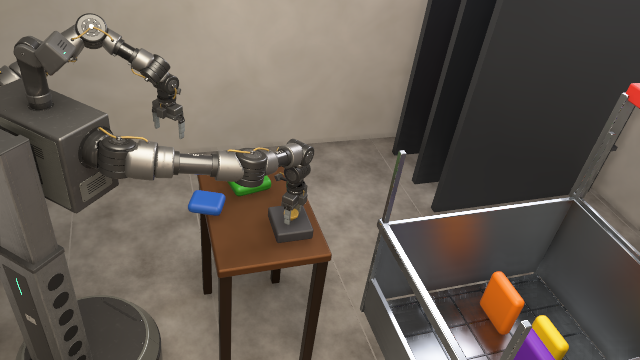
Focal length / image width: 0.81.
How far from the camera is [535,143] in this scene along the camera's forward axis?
3.310 m

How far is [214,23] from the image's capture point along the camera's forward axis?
10.279 ft

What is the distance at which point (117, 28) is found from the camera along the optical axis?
117.44 inches

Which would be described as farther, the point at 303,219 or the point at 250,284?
the point at 250,284

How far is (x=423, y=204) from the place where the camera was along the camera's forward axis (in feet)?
11.441

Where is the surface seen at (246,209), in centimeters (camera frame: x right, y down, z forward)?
(-29.0, 11.6, 205.4)

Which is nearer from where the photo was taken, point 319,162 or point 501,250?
point 501,250

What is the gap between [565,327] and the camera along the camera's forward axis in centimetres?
208.5

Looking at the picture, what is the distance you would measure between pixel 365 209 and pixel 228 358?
1.514 metres

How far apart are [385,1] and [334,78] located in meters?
0.607

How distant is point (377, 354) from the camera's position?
252.9 centimetres

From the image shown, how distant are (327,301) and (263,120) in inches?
57.64

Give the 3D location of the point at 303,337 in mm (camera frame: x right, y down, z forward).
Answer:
(-71, 679, 2247)

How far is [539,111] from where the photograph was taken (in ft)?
10.306

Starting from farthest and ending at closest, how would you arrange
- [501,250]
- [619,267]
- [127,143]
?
[501,250] > [619,267] > [127,143]

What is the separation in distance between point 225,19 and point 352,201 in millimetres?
1387

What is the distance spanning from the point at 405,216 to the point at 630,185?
1.588 metres

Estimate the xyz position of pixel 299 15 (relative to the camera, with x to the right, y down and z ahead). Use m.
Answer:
(-0.128, -1.030, 3.263)

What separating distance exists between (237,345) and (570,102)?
2.397 metres

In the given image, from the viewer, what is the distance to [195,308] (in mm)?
2622

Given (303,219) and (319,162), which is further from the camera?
(319,162)

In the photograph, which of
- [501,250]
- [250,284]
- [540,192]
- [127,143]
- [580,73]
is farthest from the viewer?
[540,192]

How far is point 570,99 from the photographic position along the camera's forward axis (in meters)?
3.158
